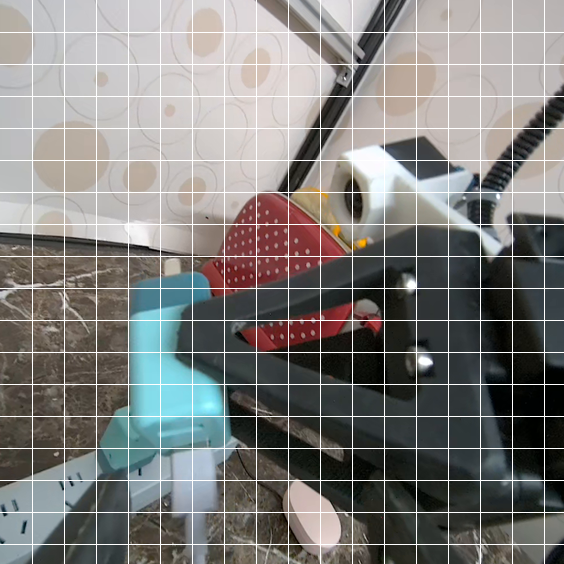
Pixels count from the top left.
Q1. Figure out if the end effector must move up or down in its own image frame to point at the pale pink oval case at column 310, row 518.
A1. Move the hand down.

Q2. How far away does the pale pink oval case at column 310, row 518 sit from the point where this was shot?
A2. It's roughly 0.348 metres from the lens.

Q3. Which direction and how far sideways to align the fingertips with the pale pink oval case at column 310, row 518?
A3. Around 0.061 metres to the right.

